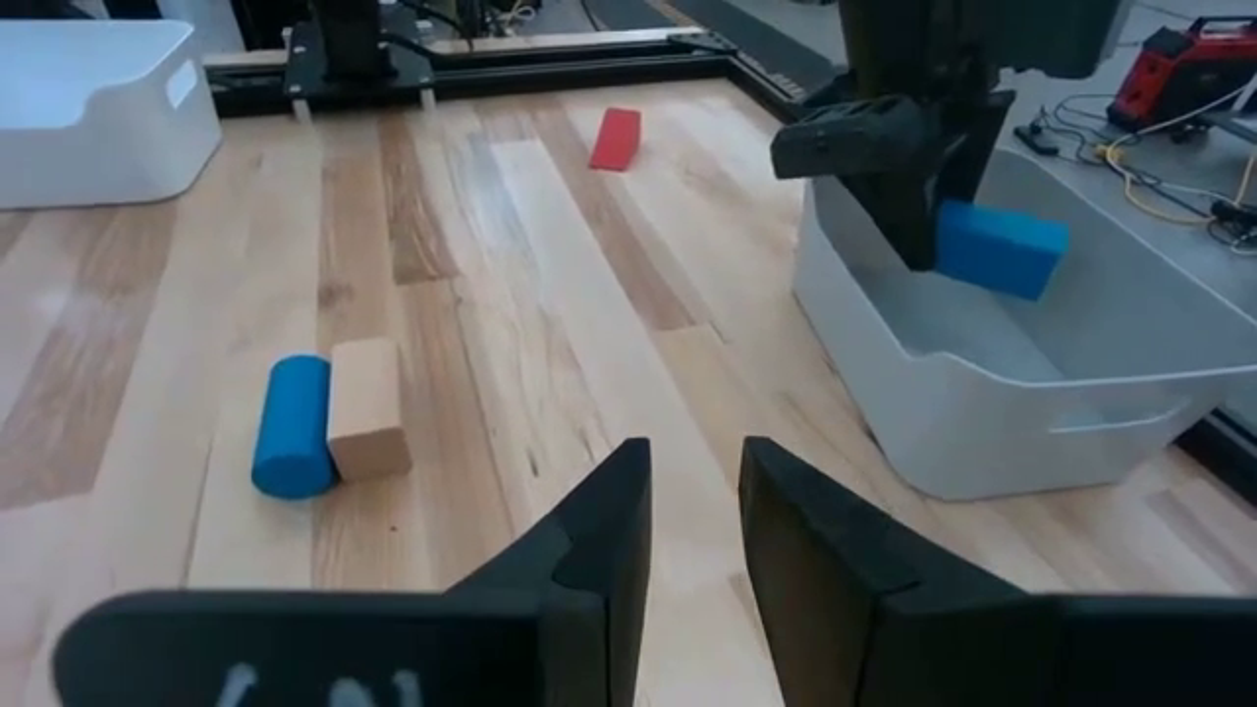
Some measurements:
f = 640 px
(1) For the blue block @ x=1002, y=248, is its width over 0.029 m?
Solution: yes
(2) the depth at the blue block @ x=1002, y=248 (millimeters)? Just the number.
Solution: 306
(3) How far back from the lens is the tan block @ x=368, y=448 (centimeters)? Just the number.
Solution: 26.7
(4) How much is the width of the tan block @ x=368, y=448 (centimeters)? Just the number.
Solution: 3.0
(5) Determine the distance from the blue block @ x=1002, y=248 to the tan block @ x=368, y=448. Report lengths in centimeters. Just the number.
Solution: 30.6
